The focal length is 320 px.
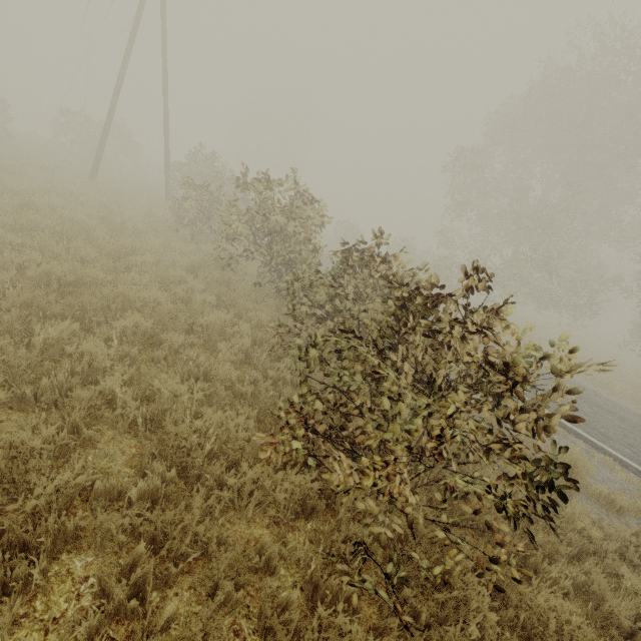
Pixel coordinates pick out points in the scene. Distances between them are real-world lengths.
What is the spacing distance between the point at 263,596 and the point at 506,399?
92.6 inches

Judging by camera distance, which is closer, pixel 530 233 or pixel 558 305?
pixel 530 233

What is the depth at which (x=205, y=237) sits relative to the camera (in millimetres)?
12734

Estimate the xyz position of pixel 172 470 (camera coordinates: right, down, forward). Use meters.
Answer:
(-1.42, 1.44, 3.09)

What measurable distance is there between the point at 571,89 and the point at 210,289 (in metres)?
25.3

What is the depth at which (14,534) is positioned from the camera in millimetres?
2256

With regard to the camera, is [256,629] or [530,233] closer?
[256,629]

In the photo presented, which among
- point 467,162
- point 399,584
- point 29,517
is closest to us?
point 29,517

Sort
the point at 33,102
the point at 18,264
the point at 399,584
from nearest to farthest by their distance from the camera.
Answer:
the point at 399,584 → the point at 18,264 → the point at 33,102

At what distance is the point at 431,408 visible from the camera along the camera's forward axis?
9.09 feet

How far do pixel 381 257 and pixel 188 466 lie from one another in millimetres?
3716

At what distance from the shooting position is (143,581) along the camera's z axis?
235 cm

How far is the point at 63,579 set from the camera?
2.14 m

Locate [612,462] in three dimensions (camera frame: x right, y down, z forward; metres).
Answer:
(6.38, 3.10, 7.00)

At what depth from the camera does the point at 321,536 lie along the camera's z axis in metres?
3.40

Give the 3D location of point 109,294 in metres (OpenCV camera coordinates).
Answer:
(-3.65, -0.44, 5.55)

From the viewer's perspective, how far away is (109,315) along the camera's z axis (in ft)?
17.8

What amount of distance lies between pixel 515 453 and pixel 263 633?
2340mm

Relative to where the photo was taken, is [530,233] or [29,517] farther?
[530,233]
